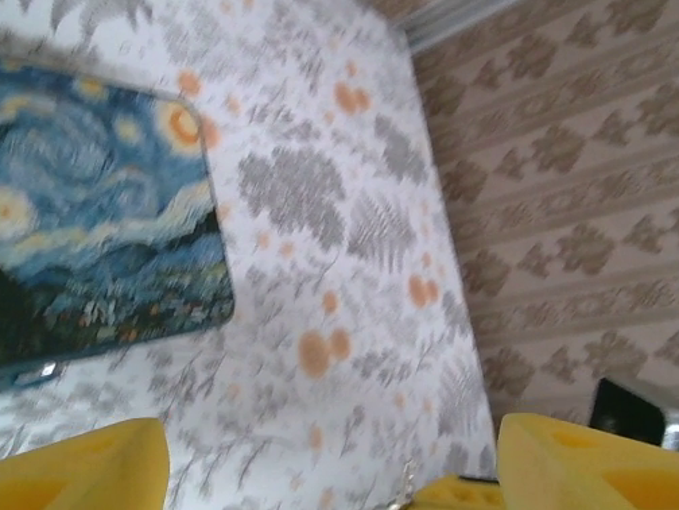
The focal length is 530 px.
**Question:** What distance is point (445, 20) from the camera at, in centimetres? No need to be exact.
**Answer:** roughly 80 centimetres

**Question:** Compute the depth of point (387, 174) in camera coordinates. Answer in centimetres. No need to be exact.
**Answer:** roughly 64 centimetres

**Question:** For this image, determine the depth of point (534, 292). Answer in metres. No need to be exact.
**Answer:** roughly 0.72 metres

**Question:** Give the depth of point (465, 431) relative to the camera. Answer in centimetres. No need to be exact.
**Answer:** roughly 63 centimetres

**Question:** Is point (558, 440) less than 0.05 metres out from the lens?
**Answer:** nope

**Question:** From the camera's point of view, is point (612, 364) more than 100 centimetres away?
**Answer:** nope

